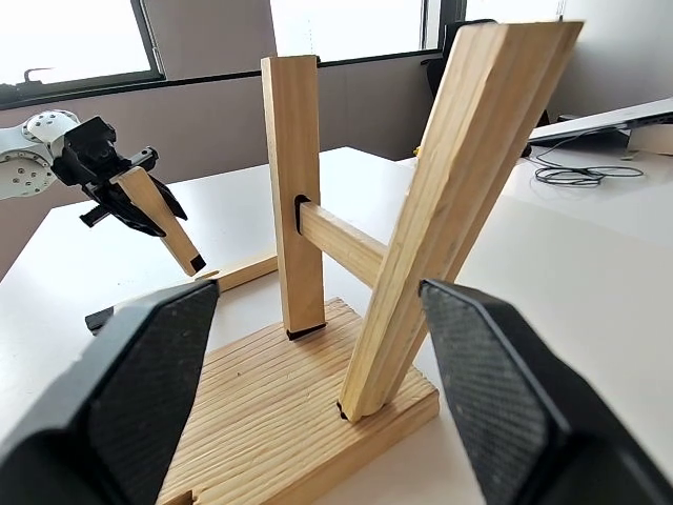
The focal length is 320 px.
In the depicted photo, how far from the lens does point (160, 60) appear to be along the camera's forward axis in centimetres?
121.9

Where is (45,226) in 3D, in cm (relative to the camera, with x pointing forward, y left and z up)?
(64.0, 56.4, 8.9)

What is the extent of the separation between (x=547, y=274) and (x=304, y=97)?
32.9 centimetres

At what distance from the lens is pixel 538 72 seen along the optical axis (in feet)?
0.32

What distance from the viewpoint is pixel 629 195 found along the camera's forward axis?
1.689 feet

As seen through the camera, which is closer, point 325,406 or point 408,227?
point 408,227

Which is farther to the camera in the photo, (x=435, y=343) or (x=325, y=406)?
(x=325, y=406)

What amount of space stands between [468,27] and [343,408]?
0.21 meters

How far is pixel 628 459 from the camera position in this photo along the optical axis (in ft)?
0.14

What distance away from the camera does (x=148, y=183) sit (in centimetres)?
31.3

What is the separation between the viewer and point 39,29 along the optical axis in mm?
1108

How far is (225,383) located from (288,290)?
3.40 inches

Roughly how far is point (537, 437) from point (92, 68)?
1703 millimetres

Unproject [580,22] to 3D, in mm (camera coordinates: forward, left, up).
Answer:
(93, -76, 74)

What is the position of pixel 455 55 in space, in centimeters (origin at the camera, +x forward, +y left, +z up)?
(10.0, -4.1, 6.8)

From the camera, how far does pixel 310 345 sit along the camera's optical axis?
0.27m

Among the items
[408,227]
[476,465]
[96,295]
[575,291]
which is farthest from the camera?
[96,295]

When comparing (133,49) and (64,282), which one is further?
(133,49)

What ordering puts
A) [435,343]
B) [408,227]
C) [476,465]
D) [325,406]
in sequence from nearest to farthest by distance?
[476,465], [435,343], [408,227], [325,406]

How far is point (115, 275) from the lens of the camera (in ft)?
1.50

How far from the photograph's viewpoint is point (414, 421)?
0.23 m

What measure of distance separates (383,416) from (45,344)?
367mm

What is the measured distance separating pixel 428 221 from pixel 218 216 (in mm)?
553
